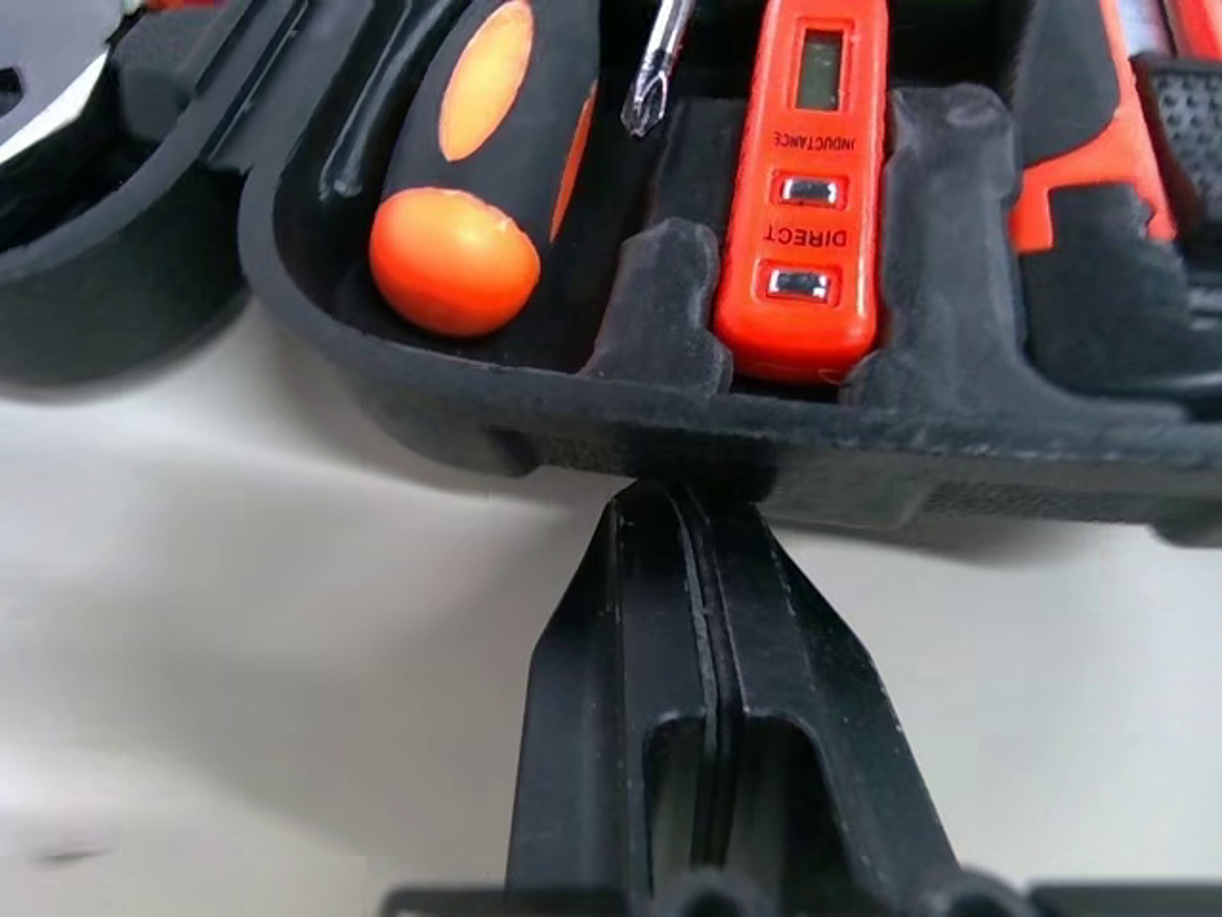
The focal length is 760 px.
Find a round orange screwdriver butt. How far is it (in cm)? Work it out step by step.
Pixel: (453, 260)
Edge pixels: (372, 224), (526, 301)
Size in pixels = sqrt((526 - 372)^2 + (301 - 224)^2) = 172 px
True size: about 2.2 cm
Distance from the camera = focal length * true size / size in pixels = 760 * 2.2 / 172 = 9.7 cm
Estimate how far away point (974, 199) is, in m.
0.094
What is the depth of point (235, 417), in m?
0.112
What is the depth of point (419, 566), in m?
0.102
